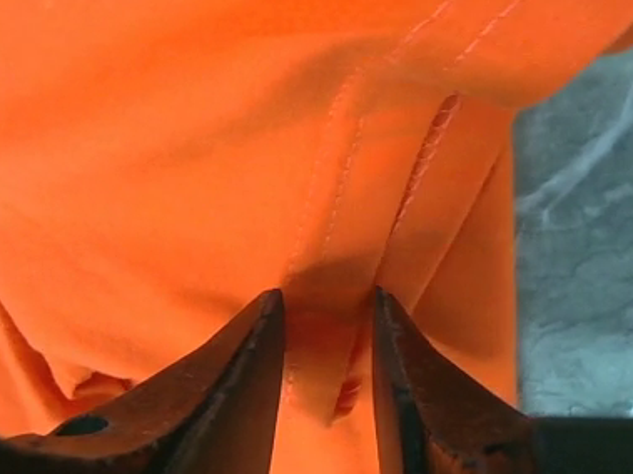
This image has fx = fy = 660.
The sideways correction needed to align the end effector with the orange cloth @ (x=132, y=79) is 1.6in left.
The photo places the orange cloth at a depth of 5.5in.
